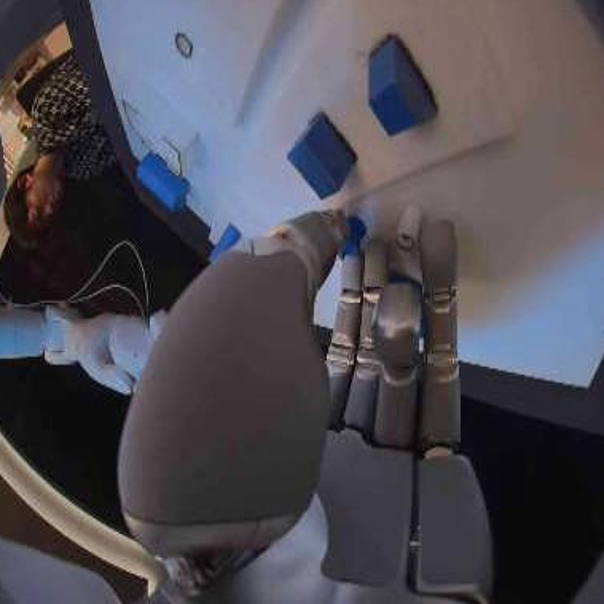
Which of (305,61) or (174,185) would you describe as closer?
(305,61)

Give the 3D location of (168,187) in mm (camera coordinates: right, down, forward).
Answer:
(-148, -103, 203)

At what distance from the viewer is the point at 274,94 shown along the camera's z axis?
3.02 inches

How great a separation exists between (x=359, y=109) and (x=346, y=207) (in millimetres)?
51

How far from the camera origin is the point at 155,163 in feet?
0.627

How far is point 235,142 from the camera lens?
0.389 feet

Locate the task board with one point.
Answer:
[549,239]

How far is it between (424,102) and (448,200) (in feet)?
0.128

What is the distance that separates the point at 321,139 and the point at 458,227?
0.213 feet

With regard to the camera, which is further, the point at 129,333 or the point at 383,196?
the point at 129,333

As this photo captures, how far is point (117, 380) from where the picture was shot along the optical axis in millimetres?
262

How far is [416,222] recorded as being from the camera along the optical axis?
3.34 inches

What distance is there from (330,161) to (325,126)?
12mm

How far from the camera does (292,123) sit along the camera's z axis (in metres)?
0.085

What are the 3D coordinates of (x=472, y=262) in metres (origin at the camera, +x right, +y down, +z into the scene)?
(0.083, -0.016, 0.087)

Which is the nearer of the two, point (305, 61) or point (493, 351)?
point (305, 61)

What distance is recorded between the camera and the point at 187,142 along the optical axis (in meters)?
0.129

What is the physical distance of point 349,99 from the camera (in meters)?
0.062
